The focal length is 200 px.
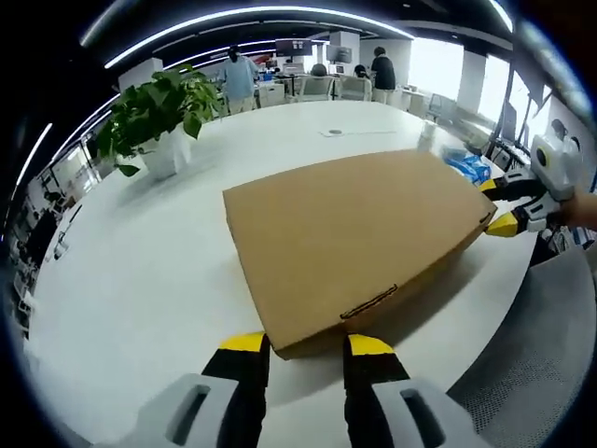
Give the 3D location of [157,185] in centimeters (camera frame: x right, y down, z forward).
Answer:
(-39.8, -15.3, 39.1)

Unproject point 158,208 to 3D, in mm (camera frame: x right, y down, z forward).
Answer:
(-316, -73, 323)

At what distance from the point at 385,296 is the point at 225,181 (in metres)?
0.365

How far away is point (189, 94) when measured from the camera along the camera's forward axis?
32.3cm

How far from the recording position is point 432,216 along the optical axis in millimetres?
143

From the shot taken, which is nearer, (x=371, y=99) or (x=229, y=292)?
(x=229, y=292)

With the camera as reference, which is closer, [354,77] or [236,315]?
[236,315]

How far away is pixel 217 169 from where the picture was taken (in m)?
0.398

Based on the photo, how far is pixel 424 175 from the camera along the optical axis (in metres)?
0.181

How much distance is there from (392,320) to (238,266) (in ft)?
0.615

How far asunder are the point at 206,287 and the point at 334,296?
175 millimetres

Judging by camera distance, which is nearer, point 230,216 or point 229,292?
point 230,216

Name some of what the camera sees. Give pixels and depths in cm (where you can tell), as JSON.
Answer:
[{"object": "white table", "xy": [141, 280], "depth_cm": 21.4}, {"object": "shoe box", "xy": [360, 247], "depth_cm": 12.5}, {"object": "potted plant", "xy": [156, 119]}]

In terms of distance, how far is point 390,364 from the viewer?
7.0 centimetres

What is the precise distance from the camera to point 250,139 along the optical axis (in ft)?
1.671

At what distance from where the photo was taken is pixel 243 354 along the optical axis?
8.0 cm

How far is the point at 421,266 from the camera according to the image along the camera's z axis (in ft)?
0.378

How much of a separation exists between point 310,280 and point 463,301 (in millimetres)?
214
